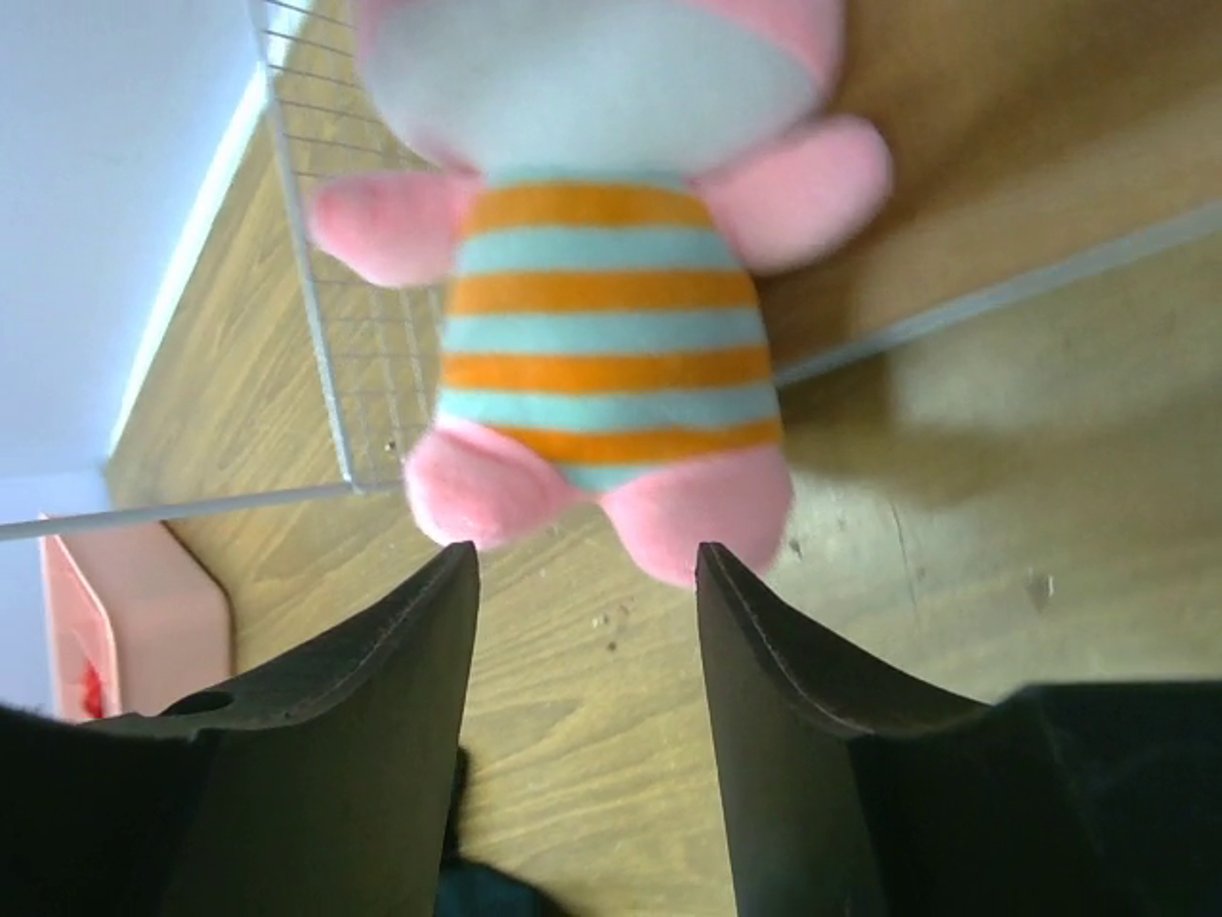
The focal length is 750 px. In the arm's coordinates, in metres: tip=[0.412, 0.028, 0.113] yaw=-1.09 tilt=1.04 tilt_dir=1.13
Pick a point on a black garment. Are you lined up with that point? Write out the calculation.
Black garment: at (472, 889)
Where the gripper would land if it went straight down: (682, 538)
Error right in the picture ≈ -0.181 m
Error up in the picture ≈ -0.209 m
Picture right, in the arm's axes = (cos(yaw), sin(yaw)) = (cos(-1.09), sin(-1.09)) = (0.462, -0.887)
Picture up, in the arm's axes = (-sin(yaw), cos(yaw)) = (0.887, 0.462)
Move = error right · picture right + error up · picture up = -0.181 · (0.462, -0.887) + (-0.209) · (0.887, 0.462) = (-0.269, 0.064) m
Target = tip + move = (0.412, 0.028) + (-0.269, 0.064) = (0.143, 0.092) m
Distance to move = √((-0.269)² + 0.064²) = 0.277 m
Lined up (within 0.02 m)? 0.277 ≥ 0.02, so no
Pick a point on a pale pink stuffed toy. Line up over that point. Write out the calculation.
Pale pink stuffed toy: at (634, 157)
Where the gripper would land if it went straight down: (682, 538)
Error right in the picture ≈ -0.015 m
Error up in the picture ≈ 0.087 m
Picture right, in the arm's axes = (cos(yaw), sin(yaw)) = (cos(-1.09), sin(-1.09)) = (0.462, -0.887)
Picture up, in the arm's axes = (-sin(yaw), cos(yaw)) = (0.887, 0.462)
Move = error right · picture right + error up · picture up = -0.015 · (0.462, -0.887) + 0.087 · (0.887, 0.462) = (0.070, 0.053) m
Target = tip + move = (0.412, 0.028) + (0.070, 0.053) = (0.482, 0.081) m
Distance to move = √(0.070² + 0.053²) = 0.088 m
Lined up before the move (within 0.02 m)? 0.088 ≥ 0.02, so no
